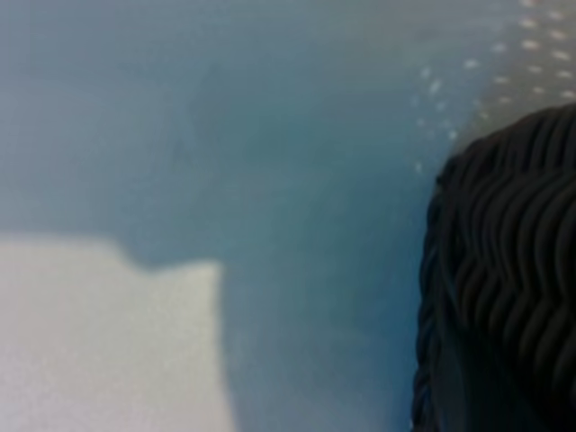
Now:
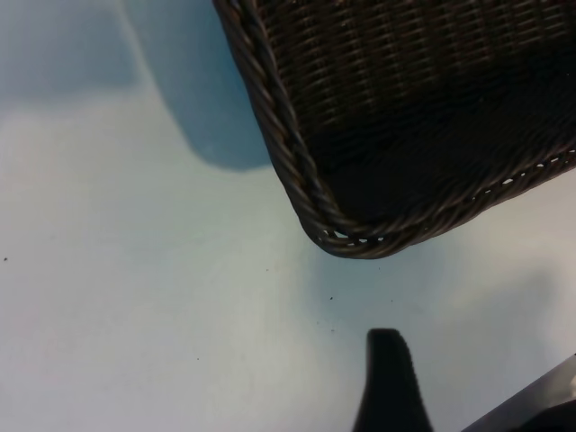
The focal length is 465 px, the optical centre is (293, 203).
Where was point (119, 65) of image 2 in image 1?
[124, 256]
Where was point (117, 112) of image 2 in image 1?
[96, 326]
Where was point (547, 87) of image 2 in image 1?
out of view
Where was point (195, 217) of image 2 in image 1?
out of view
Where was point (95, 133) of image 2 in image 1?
[45, 356]
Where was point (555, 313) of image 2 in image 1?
out of view
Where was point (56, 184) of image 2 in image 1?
out of view
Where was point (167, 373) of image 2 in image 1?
out of view
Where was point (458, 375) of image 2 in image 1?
out of view
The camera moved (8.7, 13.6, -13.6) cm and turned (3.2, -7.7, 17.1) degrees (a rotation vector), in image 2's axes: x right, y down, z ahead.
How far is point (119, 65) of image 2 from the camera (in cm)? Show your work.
In image 1: (124, 256)
Lens distortion: small
With the camera's turn undone = (124, 256) rotated by (-3.2, 7.7, -17.1) degrees = (216, 317)
Parallax in y = 317 - 65 = 252 px
Pixels from centre = 317 - 203 = 114 px
Depth = (focal length * move down - pixels from centre * move ahead) / parallax = (465 * 13.6 - 114 * (-13.6)) / 252 = (6324 - (-1550.4)) / 252 = 7874.4 / 252 = 31.2 cm
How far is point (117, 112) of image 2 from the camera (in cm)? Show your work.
In image 1: (96, 326)
Lens distortion: small
With the camera's turn undone = (96, 326) rotated by (-3.2, 7.7, -17.1) degrees = (209, 391)
Parallax in y = 391 - 112 = 279 px
Pixels from centre = 391 - 203 = 188 px
Depth = (focal length * move down - pixels from centre * move ahead) / parallax = (465 * 13.6 - 188 * (-13.6)) / 279 = (6324 - (-2556.8)) / 279 = 8880.8 / 279 = 31.8 cm
